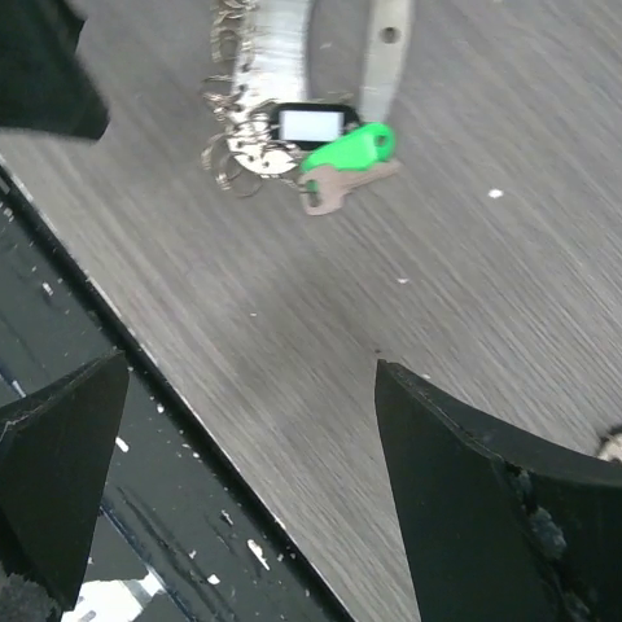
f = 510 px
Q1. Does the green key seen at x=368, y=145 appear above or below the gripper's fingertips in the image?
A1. above

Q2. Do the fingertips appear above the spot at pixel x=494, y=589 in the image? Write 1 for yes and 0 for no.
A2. 1

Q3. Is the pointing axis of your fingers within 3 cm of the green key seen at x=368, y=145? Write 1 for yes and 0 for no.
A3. 0

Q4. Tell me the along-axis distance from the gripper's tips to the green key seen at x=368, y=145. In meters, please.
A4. 0.136

